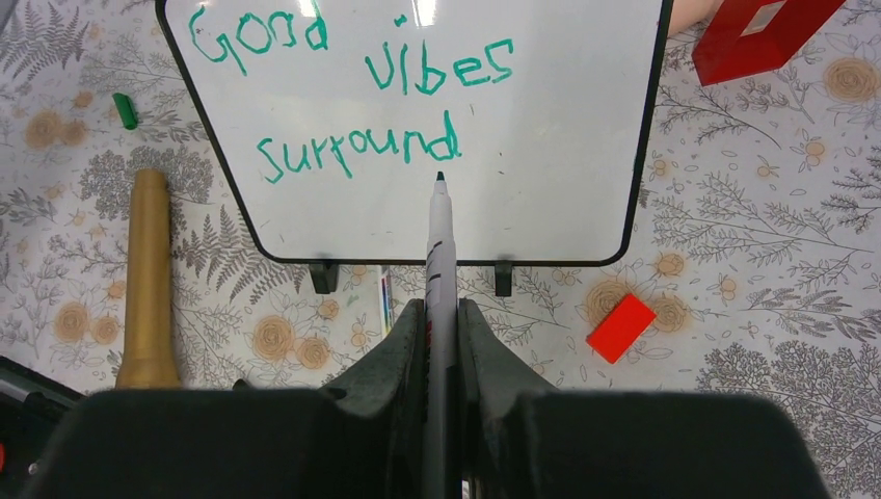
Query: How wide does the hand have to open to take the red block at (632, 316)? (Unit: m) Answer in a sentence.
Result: The real width of the red block at (632, 316) is roughly 0.026 m.
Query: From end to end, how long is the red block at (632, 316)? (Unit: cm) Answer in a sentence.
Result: The length of the red block at (632, 316) is about 5.0 cm.
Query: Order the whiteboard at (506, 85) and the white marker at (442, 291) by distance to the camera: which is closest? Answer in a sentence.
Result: Between the white marker at (442, 291) and the whiteboard at (506, 85), the nearer to the camera turns out to be the white marker.
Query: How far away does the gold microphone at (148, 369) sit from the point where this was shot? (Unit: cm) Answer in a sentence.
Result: The gold microphone at (148, 369) appears at a camera distance of 37.1 cm.
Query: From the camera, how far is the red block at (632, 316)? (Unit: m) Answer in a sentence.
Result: From where the picture was taken, the red block at (632, 316) is about 0.341 m away.
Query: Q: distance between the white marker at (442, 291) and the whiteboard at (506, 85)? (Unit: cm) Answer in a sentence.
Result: From the white marker at (442, 291) to the whiteboard at (506, 85) it is 17.9 cm.
